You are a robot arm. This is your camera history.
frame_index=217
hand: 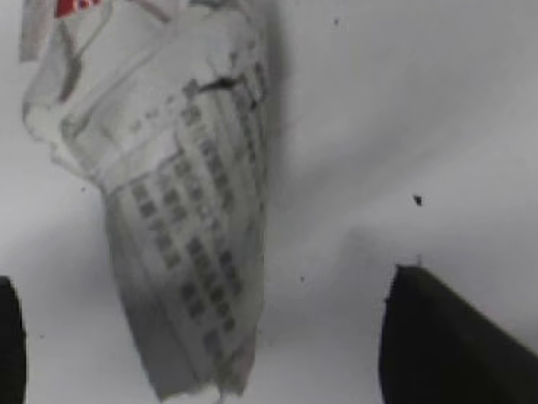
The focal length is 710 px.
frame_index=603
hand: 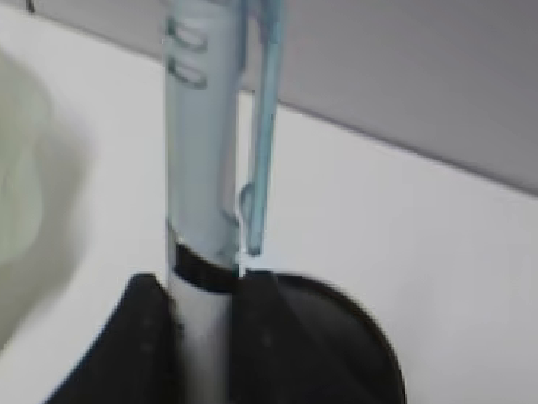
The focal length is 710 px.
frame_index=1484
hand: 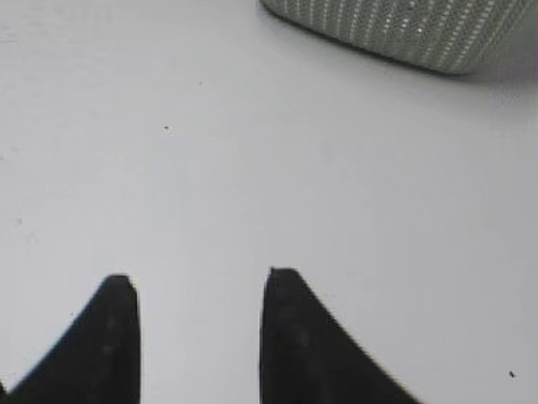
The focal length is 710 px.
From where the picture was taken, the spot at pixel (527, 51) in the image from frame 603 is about 13 inches away.
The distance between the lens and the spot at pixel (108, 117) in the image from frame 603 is 16 inches.
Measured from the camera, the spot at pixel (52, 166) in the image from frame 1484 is 16 inches away.
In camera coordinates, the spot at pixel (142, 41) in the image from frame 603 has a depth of 17 inches.
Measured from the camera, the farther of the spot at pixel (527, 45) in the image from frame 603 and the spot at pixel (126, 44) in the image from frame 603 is the spot at pixel (126, 44) in the image from frame 603.
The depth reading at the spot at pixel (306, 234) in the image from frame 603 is 14 inches.
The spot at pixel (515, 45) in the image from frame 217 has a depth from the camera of 5 inches.
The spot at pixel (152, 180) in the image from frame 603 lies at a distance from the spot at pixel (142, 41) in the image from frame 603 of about 4 inches.
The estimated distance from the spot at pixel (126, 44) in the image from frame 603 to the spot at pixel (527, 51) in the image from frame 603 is 9 inches.
